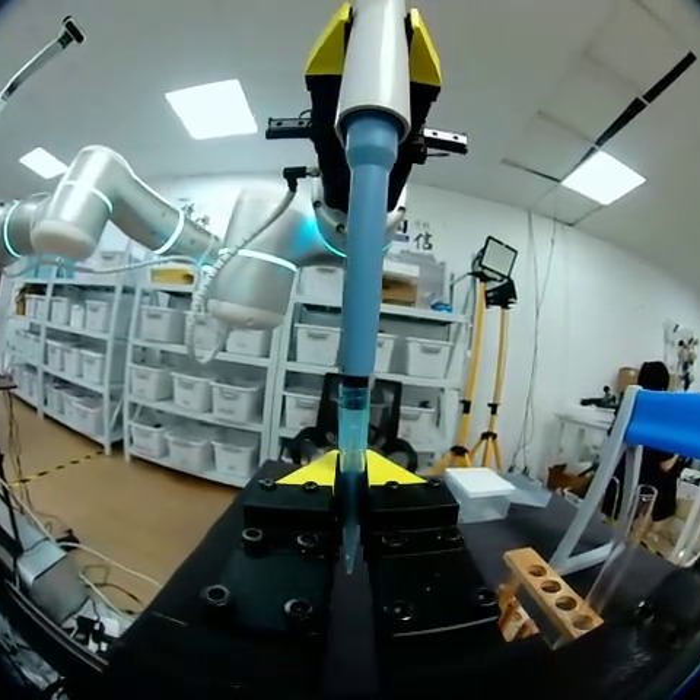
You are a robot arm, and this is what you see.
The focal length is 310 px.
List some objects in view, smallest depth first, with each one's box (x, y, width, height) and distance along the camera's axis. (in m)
- black office chair: [287, 373, 132, 99], 1.493 m
- white storage bin: [166, 427, 47, 47], 1.740 m
- white storage bin: [130, 420, 38, 38], 1.751 m
- white storage bin: [211, 381, 51, 42], 1.758 m
- white storage bin: [172, 372, 41, 41], 1.789 m
- white storage bin: [130, 363, 42, 38], 1.792 m
- white storage bin: [139, 306, 46, 37], 1.795 m
- white storage bin: [80, 349, 26, 36], 1.797 m
- white storage bin: [283, 389, 36, 41], 1.800 m
- white storage bin: [398, 405, 40, 44], 1.801 m
- white storage bin: [213, 433, 47, 45], 1.821 m
- white storage bin: [295, 324, 45, 42], 1.837 m
- white storage bin: [407, 338, 45, 41], 1.845 m
- white storage bin: [226, 330, 45, 27], 1.848 m
- white storage bin: [375, 332, 22, 41], 1.853 m
- white storage bin: [300, 267, 43, 38], 1.877 m

